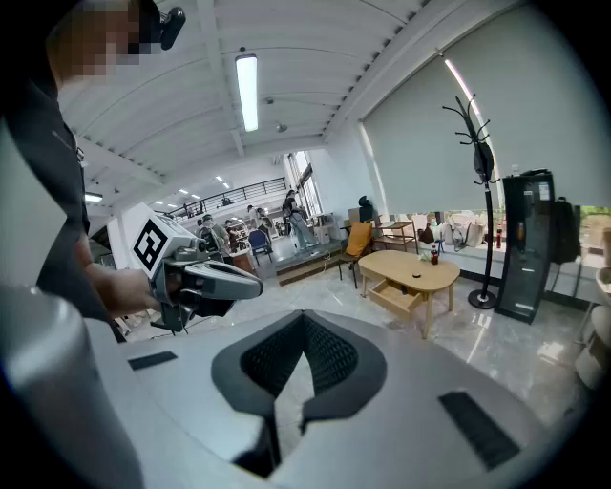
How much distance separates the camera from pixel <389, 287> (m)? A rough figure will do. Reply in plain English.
In camera coordinates, pixel <389, 287> has a depth of 1.1 meters.
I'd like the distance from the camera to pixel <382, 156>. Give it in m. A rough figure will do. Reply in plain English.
From where the picture was taken, pixel <382, 156> is about 2.1 meters away.
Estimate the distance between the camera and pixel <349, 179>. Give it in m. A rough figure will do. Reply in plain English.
The photo places pixel <349, 179> at a depth of 2.8 meters.
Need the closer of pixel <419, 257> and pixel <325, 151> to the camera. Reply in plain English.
Weighing pixel <419, 257> against pixel <325, 151> for camera distance, the nearer is pixel <419, 257>.
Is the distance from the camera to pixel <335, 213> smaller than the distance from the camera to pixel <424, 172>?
Nope.
